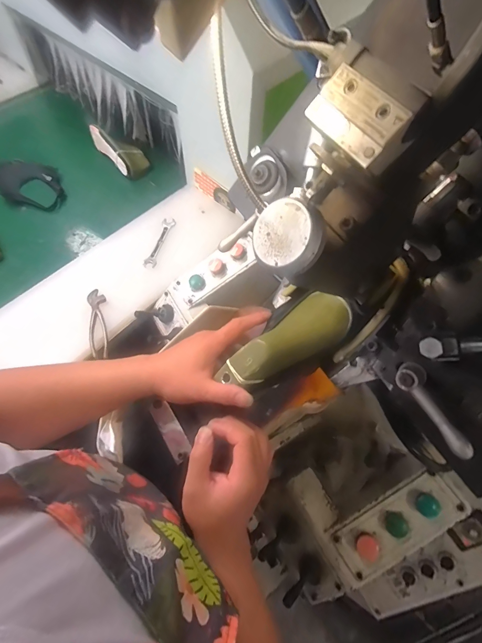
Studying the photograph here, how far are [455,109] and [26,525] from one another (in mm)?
362

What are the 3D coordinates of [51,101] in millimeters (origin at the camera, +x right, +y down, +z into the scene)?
(-655, -762, 1145)

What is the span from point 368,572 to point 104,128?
1304 mm

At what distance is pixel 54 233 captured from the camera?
3.172ft

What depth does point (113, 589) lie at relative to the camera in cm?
21.8

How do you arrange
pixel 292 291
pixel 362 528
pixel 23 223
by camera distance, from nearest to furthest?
1. pixel 292 291
2. pixel 362 528
3. pixel 23 223

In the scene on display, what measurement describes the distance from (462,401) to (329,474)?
20.12 inches

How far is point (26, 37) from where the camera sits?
1147mm

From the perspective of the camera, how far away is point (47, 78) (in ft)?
4.102

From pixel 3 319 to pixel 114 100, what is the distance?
70.5cm

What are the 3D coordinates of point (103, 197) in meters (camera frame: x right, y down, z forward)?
(-0.424, -0.384, 1.023)

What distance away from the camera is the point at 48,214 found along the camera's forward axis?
3.290ft

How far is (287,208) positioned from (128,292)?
69.0 cm

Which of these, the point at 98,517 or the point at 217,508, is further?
the point at 217,508

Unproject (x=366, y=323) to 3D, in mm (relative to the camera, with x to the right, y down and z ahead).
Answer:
(141, 2, 370)

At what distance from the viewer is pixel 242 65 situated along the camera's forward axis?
2.005 feet

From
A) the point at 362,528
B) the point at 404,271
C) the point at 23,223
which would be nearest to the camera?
the point at 404,271

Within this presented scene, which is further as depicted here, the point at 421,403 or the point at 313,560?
the point at 313,560

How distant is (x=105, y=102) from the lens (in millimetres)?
1004

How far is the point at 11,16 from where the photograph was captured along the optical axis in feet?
3.598

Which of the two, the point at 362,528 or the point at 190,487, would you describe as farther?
the point at 362,528

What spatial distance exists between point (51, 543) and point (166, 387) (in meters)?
0.189

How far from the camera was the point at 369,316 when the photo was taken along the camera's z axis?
366 mm
